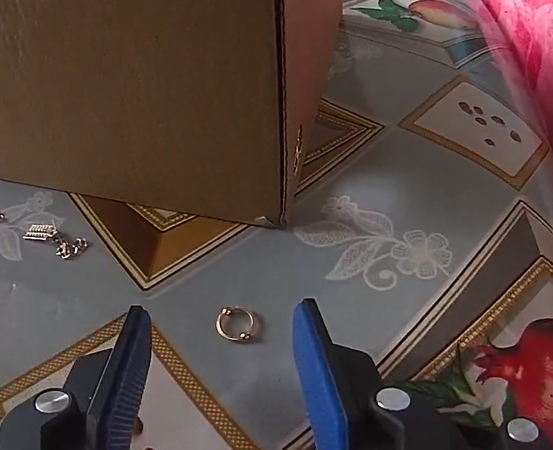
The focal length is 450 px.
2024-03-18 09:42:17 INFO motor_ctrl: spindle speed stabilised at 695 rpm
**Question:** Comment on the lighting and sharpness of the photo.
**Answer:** Fairly dim lighting, slightly soft detail

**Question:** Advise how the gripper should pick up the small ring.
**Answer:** Close the fingers slowly and gently around its outer edges, keeping the tips close to the tabletop.

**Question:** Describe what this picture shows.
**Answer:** A gripper with two blue-and-black fingers reaches toward a small gold-coloured ring on a patterned tablecloth, with a cardboard box behind it and some small jewellery-like pieces to the left.

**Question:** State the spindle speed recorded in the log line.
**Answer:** 695 rpm

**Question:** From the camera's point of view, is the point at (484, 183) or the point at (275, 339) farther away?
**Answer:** point at (484, 183)

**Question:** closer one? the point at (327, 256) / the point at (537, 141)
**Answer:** point at (327, 256)

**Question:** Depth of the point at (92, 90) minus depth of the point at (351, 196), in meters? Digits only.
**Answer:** -0.046

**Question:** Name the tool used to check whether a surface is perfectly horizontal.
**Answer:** A spirit level

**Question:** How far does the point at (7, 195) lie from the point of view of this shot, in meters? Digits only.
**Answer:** 0.192

